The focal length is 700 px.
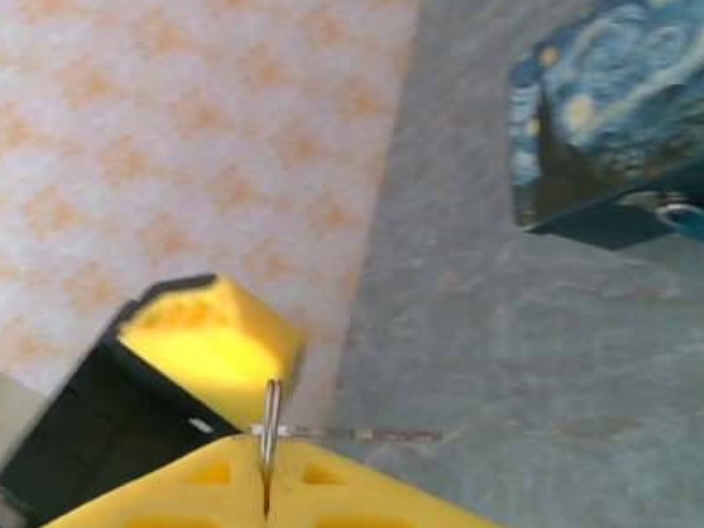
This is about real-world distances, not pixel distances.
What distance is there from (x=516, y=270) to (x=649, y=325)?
13.2 centimetres

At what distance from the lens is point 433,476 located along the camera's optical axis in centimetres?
61.2

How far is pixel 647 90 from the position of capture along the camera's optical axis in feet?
1.265

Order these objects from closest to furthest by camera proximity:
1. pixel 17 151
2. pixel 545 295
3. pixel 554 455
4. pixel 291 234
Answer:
pixel 554 455 < pixel 545 295 < pixel 17 151 < pixel 291 234

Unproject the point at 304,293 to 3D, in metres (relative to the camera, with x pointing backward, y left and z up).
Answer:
(-0.837, 0.058, -0.034)

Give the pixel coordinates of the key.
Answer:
[272,431]

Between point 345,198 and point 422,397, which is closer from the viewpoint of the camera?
point 422,397

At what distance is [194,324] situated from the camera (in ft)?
0.650

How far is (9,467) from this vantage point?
0.203m

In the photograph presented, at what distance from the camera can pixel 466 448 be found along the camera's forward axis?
58.0 cm

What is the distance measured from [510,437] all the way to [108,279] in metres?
0.439

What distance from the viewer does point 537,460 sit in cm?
51.2

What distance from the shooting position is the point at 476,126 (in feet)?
2.143

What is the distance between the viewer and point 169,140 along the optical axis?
750mm

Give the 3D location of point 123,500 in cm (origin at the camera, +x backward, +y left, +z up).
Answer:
(-7.4, 2.4, -2.5)

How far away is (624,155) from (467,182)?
0.864ft

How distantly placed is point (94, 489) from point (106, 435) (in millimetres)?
16

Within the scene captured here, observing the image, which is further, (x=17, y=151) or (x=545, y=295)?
(x=17, y=151)
